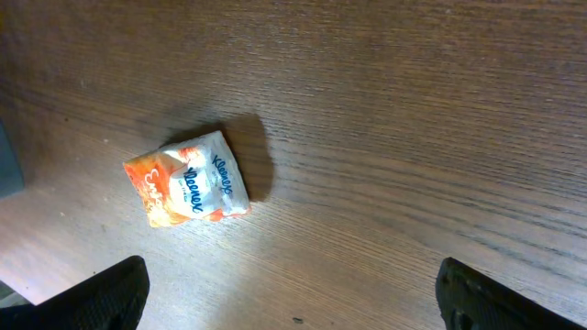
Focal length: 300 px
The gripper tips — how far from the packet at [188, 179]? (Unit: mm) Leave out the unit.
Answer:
97
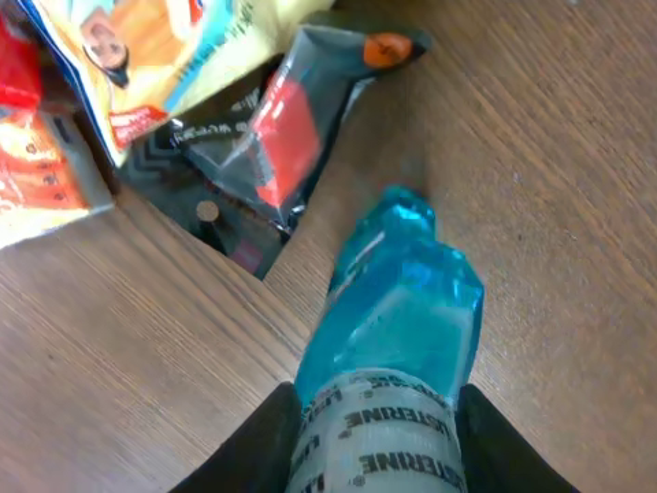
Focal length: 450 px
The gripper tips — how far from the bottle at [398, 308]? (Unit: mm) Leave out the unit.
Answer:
28
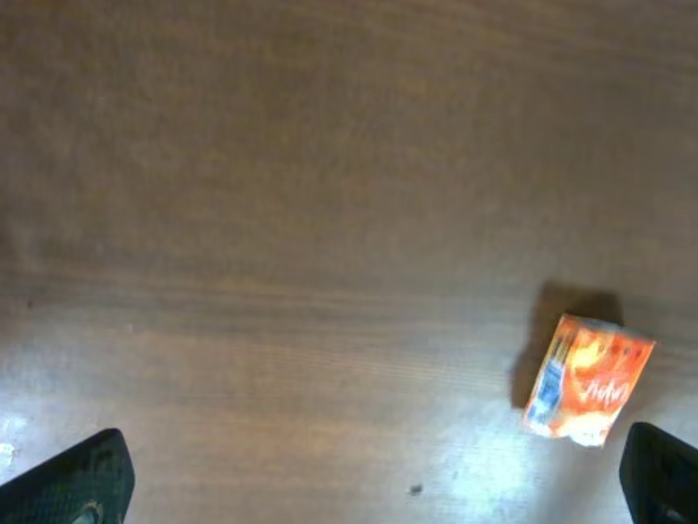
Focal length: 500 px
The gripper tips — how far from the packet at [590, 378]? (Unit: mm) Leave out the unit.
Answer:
232
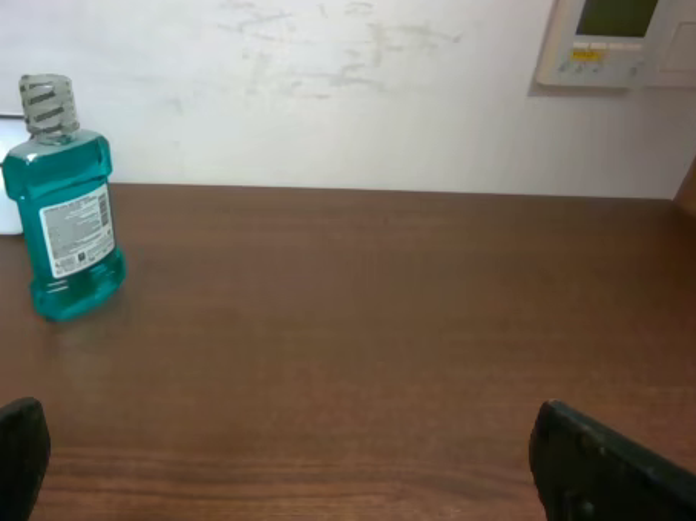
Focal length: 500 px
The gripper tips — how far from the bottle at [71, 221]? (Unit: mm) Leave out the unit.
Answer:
308
